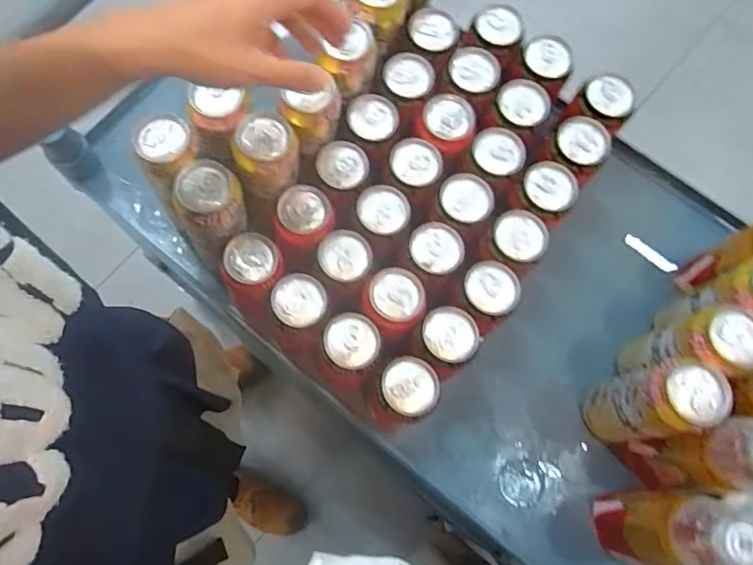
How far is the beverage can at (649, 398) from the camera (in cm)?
55.3
